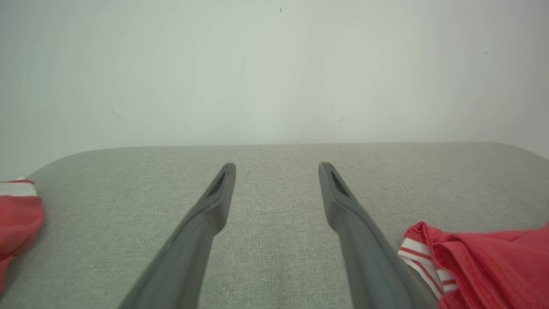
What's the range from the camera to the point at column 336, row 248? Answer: 19.3 centimetres
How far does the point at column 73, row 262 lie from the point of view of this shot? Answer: 17.3 centimetres
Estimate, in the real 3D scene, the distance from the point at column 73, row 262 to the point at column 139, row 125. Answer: 39.4 centimetres
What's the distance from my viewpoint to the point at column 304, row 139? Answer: 57.4 centimetres
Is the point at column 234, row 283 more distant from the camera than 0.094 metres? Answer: Yep
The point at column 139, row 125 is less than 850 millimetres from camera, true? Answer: Yep
